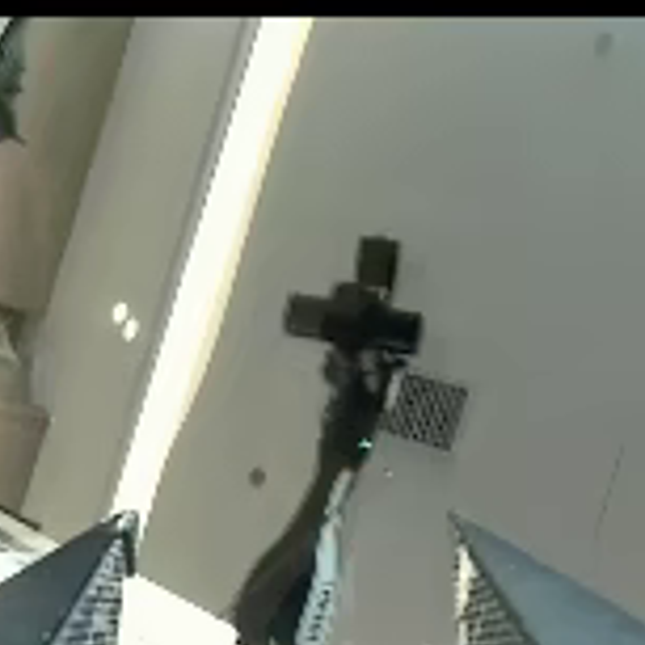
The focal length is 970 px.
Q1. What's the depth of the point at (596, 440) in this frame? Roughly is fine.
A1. 0.47 metres

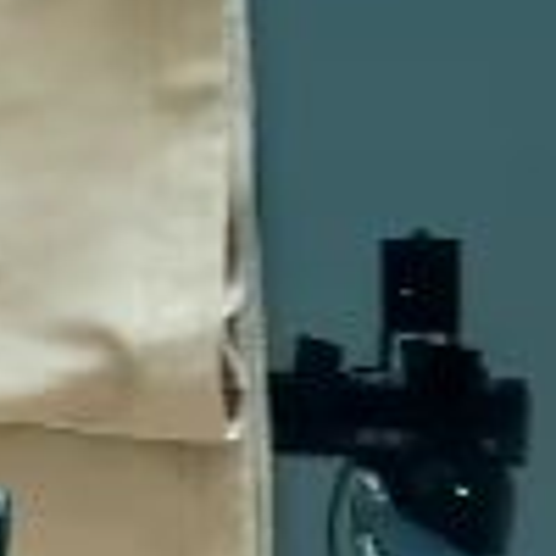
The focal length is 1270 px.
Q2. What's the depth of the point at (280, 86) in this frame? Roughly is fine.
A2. 0.37 metres

